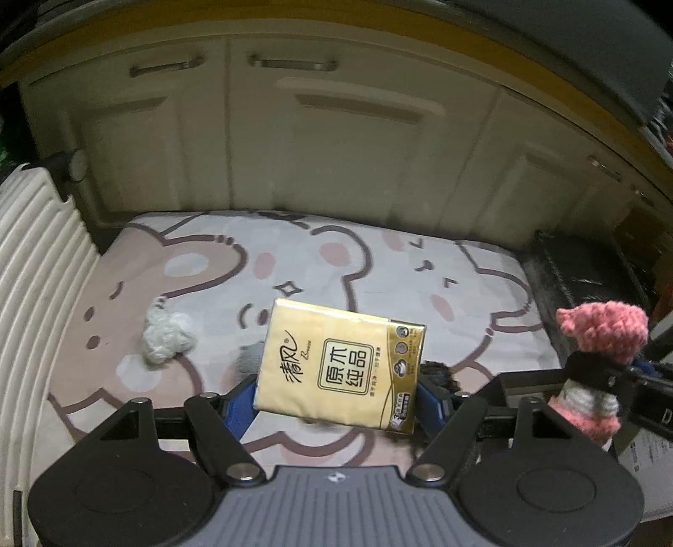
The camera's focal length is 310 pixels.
Checking: how far is the cartoon-bear mat at (379, 269) from my camera right now in m? Format: JSON
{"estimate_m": 0.451}
Would you say the doll at (600, 349) sits under 0.06m away from the camera? Format: JSON
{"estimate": false}
So how far away from us is the small grey knitted toy at (250, 358) in this picture in m? Format: JSON
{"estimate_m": 0.291}
camera to the gold tissue pack at (342, 365) distance pls
Report lengths in m. Format: JSON
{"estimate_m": 0.131}
